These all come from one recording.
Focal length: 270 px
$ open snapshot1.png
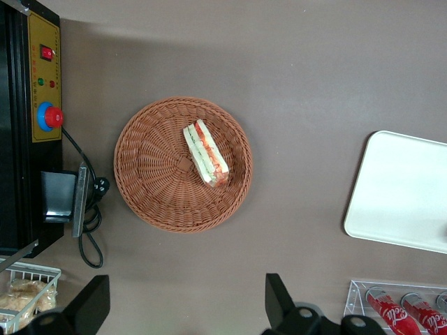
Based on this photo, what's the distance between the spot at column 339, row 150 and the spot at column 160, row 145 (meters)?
0.409 meters
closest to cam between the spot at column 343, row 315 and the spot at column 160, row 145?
The spot at column 160, row 145
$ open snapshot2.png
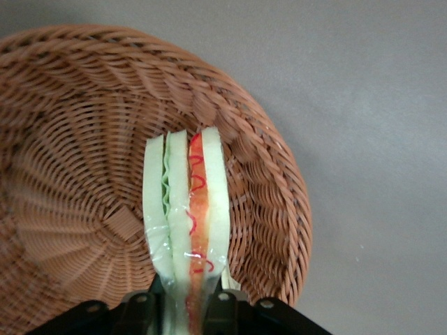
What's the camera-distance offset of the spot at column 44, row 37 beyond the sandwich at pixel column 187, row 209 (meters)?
0.030 meters
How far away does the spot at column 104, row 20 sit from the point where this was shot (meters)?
0.198 meters
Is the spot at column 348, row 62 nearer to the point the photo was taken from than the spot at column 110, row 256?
Yes
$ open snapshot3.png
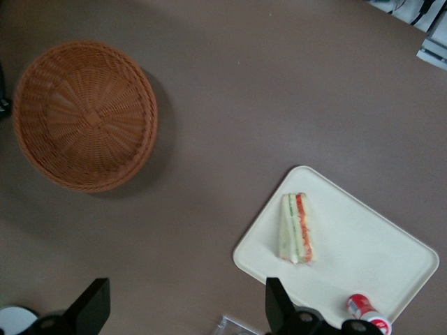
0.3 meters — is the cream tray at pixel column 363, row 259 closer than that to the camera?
No
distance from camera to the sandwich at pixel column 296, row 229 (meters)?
0.568 meters
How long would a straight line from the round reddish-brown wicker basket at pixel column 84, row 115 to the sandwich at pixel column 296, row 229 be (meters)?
0.503 meters
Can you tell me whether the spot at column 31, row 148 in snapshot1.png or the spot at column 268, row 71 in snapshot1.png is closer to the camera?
The spot at column 31, row 148 in snapshot1.png
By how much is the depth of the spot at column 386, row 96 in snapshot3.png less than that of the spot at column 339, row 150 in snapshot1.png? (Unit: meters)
0.090 meters
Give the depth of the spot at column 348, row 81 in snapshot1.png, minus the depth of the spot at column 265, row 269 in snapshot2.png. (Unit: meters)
0.384 meters
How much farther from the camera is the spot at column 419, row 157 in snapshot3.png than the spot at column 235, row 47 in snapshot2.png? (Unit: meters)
0.347 meters
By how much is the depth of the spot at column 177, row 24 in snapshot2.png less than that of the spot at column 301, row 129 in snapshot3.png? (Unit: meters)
0.358 meters
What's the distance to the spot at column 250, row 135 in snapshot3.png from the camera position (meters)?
0.562 meters
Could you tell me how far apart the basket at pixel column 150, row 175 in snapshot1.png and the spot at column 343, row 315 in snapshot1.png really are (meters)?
0.610 meters
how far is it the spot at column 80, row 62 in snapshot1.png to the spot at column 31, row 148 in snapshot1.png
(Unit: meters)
0.213 meters
